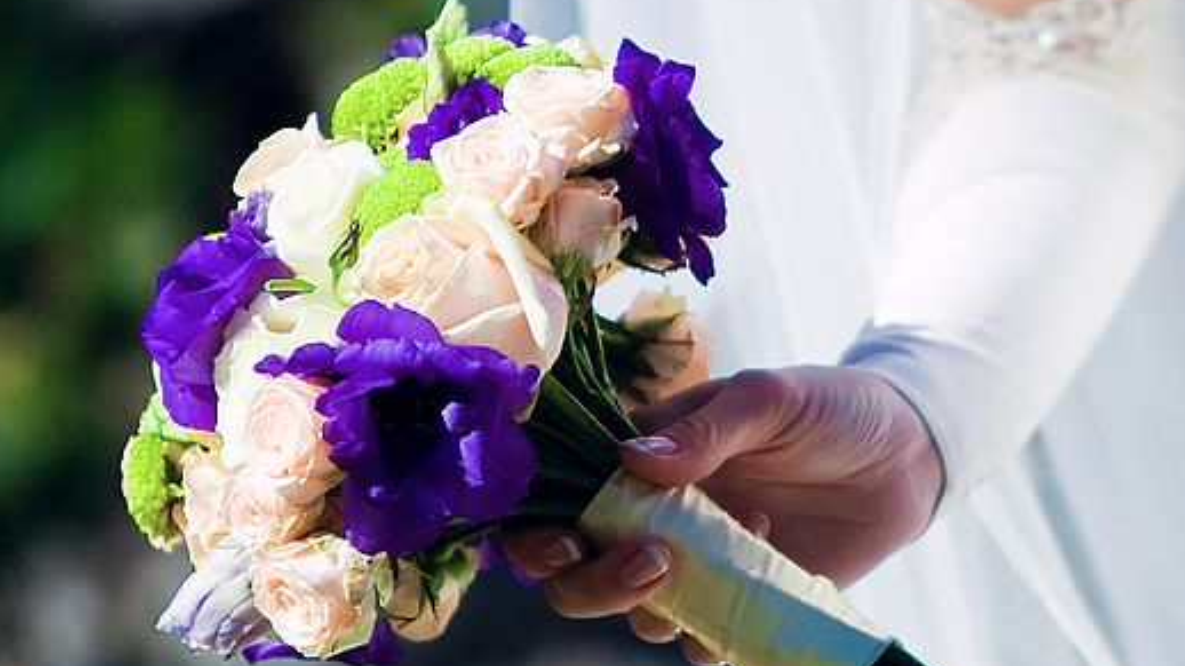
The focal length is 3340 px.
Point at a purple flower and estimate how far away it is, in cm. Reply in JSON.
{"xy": [417, 426], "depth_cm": 90.8}
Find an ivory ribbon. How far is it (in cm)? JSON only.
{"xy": [744, 600], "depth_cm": 96.2}
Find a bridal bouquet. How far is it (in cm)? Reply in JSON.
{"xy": [479, 392], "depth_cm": 89.6}
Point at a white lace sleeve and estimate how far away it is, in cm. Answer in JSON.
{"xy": [1028, 202], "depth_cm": 110.1}
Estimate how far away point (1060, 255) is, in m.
1.10
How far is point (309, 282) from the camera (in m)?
0.94
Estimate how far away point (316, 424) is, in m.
0.90
